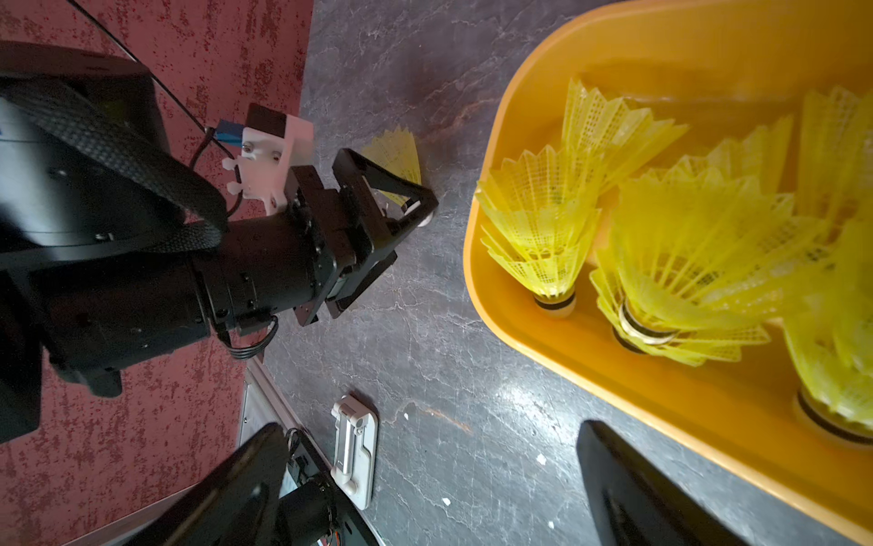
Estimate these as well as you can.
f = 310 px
[INFO] gap fingertips the orange storage box at pixel column 723, row 65: 19.9cm.
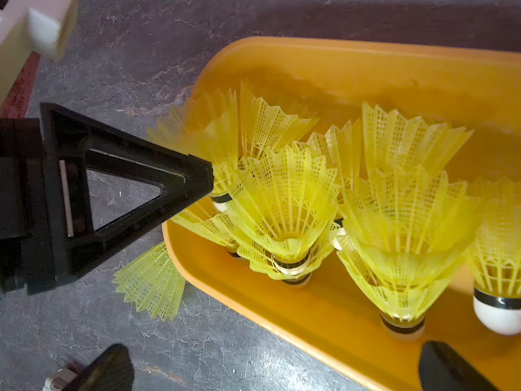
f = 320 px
[INFO] gap fingertips the stray shuttlecock at pixel column 150, row 282: 20.1cm.
